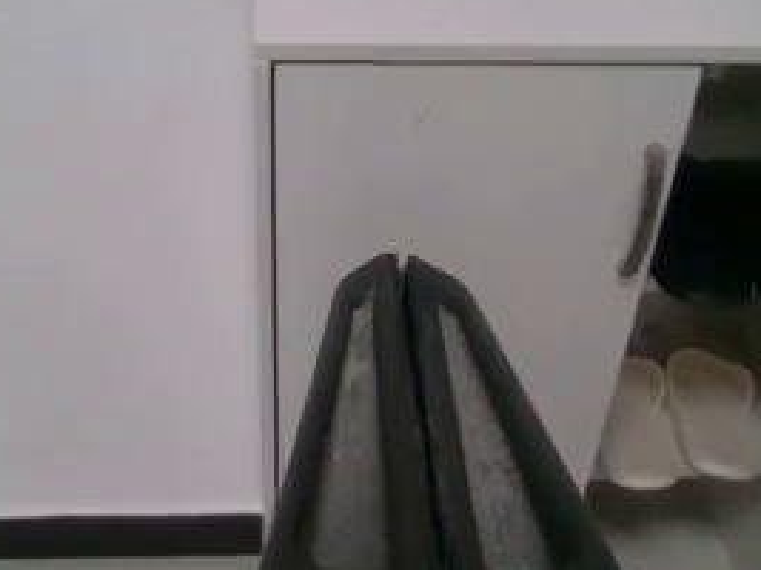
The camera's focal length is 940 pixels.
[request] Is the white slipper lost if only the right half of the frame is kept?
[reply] No.
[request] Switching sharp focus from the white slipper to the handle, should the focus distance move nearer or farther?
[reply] Nearer.
